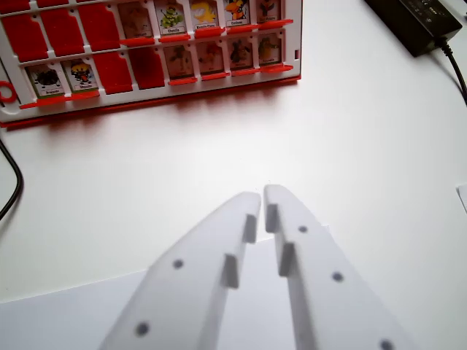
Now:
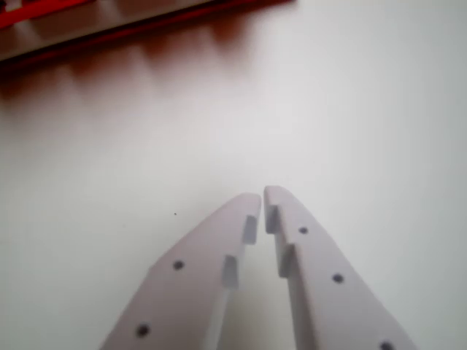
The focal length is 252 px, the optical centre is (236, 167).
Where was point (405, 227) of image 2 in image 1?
[346, 175]
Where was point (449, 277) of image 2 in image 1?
[371, 201]
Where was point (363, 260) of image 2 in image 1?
[326, 187]
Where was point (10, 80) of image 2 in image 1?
[181, 101]
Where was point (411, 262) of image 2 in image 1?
[350, 191]
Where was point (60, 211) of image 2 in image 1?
[194, 151]
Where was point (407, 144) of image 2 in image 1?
[346, 141]
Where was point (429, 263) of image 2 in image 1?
[360, 193]
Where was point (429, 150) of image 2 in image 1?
[357, 144]
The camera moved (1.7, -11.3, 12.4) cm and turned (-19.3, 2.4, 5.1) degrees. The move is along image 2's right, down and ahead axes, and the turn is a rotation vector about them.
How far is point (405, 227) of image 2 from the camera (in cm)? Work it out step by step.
Same point in image 1: (346, 175)
Lens distortion: small
With the camera's turn undone = (346, 175) rotated by (19.3, -2.4, -5.1) degrees = (336, 78)
Disparity in y = 78 - 227 = -149 px
Pixels from centre = 78 - 167 = -89 px
Depth = (focal length * move down - pixels from centre * move ahead) / disparity = (252 * (-11.3) - (-89) * 12.4) / (-149) = (-2847.6 - (-1103.6)) / (-149) = -1744 / (-149) = 11.7 cm
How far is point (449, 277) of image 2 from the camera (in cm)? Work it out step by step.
Same point in image 1: (371, 201)
Lens distortion: small
With the camera's turn undone = (371, 201) rotated by (19.3, -2.4, -5.1) degrees = (359, 104)
Disparity in y = 104 - 277 = -173 px
Pixels from centre = 104 - 167 = -63 px
Depth = (focal length * move down - pixels from centre * move ahead) / disparity = (252 * (-11.3) - (-63) * 12.4) / (-173) = (-2847.6 - (-781.2)) / (-173) = -2066.4 / (-173) = 11.9 cm
